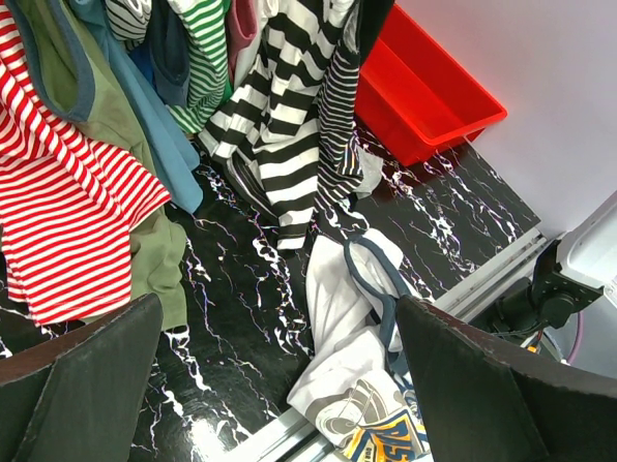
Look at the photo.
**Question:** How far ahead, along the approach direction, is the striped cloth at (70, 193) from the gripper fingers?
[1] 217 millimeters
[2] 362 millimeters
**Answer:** 1

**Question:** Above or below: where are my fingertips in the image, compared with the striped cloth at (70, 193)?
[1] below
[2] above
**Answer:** 1

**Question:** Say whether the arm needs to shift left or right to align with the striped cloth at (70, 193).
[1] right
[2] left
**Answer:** 2

